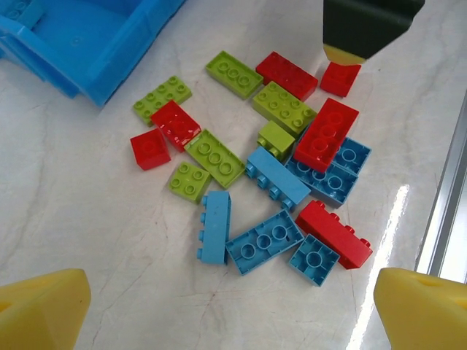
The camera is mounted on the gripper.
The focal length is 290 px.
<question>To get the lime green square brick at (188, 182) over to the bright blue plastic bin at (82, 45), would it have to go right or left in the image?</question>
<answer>left</answer>
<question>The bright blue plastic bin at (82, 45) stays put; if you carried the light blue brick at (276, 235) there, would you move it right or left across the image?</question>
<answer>left</answer>
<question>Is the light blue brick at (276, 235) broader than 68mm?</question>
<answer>no</answer>
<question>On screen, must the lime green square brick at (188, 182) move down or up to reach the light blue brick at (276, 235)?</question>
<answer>down</answer>
